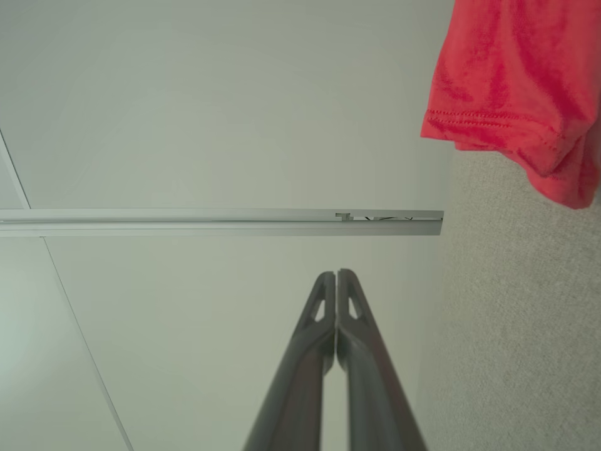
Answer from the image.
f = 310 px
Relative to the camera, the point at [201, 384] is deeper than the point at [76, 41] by two hundred forty-five millimetres.
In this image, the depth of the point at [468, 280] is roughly two hundred ninety-three millimetres.
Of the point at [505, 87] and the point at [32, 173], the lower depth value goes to the point at [505, 87].
